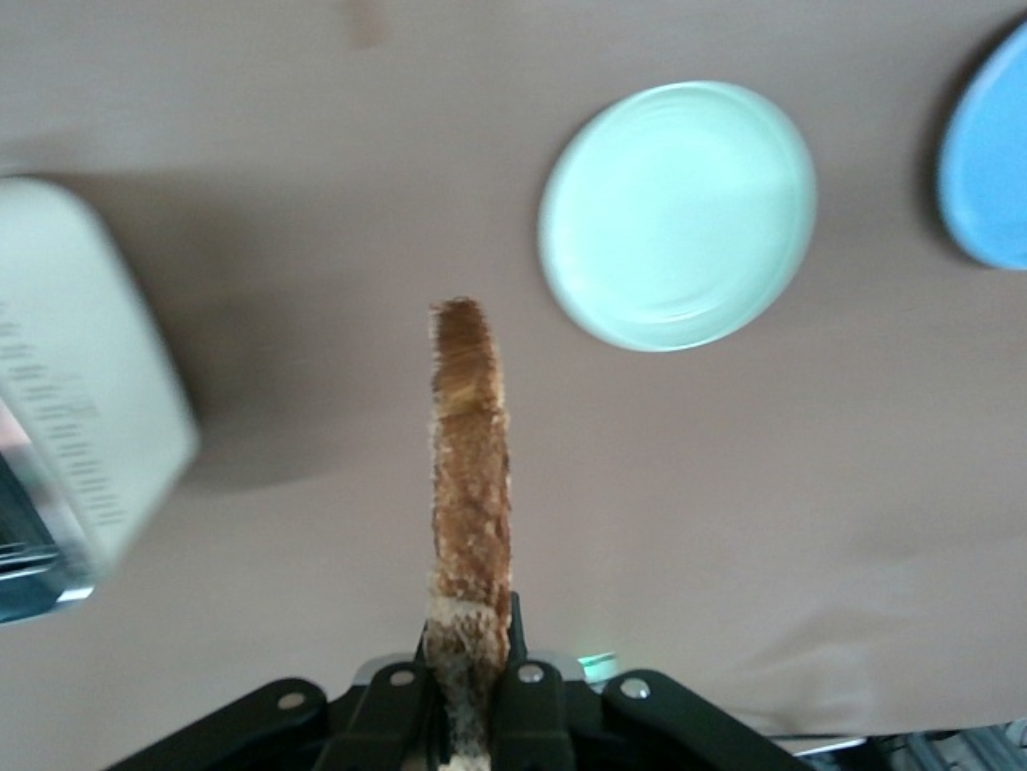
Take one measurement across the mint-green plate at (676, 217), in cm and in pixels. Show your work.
True size ≈ 19.8 cm
Edge pixels: (677, 84), (677, 349)
Size in pixels = 349 − 84 = 265 px
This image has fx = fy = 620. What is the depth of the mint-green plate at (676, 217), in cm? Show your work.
Depth = focal length × true size / size in pixels = 620 × 19.8 / 265 = 46.3 cm
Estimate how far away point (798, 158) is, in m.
0.453
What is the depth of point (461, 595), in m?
0.112
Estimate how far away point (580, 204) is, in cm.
46.4
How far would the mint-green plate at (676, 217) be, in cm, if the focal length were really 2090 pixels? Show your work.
Depth = focal length × true size / size in pixels = 2090 × 19.8 / 265 = 156.2 cm
